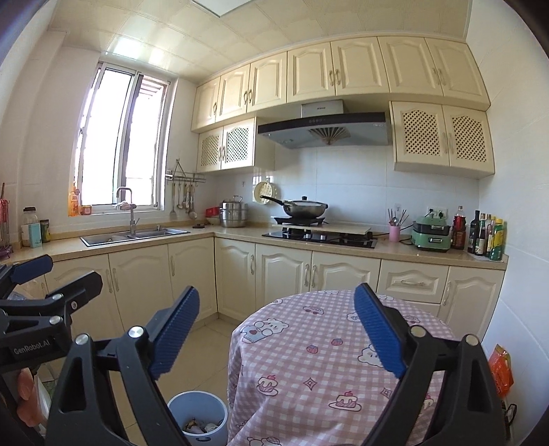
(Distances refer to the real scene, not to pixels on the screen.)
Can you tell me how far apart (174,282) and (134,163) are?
3.989 feet

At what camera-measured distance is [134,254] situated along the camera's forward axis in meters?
1.071

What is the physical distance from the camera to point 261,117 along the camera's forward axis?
170.6cm

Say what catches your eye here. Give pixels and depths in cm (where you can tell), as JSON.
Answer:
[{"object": "round desk", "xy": [326, 362], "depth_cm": 36.7}, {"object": "bin", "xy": [199, 414]}]

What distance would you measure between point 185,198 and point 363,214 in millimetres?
1680

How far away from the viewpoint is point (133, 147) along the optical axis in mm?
1621

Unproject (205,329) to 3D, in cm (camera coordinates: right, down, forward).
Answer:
(-57.0, 86.6, 153.6)

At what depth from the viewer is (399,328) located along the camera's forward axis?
0.251 ft

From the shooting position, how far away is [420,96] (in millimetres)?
967

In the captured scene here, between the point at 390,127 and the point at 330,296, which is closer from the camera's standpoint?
the point at 330,296

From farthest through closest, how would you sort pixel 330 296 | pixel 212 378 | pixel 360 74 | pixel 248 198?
pixel 248 198 → pixel 360 74 → pixel 212 378 → pixel 330 296

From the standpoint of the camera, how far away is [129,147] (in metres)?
1.526

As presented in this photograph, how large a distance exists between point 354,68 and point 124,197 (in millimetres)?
2087

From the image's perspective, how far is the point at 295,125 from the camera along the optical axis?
133.7 cm

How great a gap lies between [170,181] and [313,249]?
1492 millimetres

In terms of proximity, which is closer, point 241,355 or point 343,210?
point 241,355

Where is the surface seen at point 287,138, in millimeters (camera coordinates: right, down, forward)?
(104, -667, 1593)

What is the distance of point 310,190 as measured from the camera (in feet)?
6.054
